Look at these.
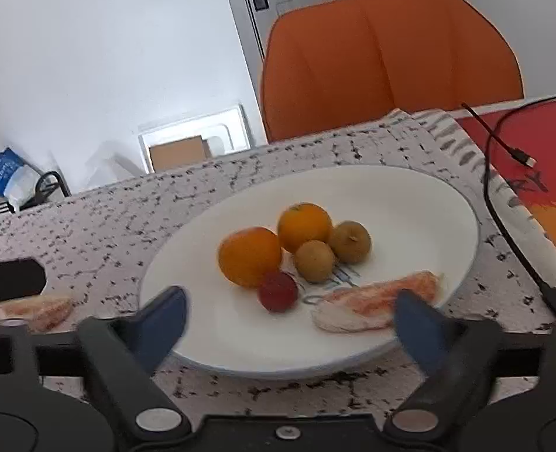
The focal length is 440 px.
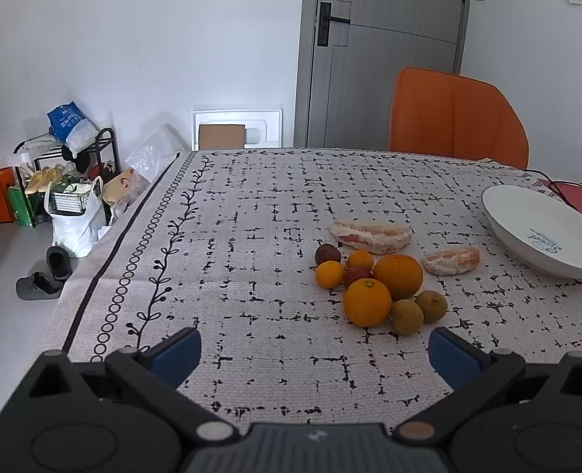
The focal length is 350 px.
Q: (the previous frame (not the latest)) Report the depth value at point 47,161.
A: 184.4 cm
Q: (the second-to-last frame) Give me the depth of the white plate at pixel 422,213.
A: 27.0 cm
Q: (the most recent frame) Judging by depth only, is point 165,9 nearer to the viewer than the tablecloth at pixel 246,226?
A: no
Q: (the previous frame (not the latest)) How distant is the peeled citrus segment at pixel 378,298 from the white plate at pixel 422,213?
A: 8.5 cm
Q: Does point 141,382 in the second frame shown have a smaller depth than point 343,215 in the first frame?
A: yes
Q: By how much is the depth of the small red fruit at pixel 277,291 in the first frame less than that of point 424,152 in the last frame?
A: 55.0 cm
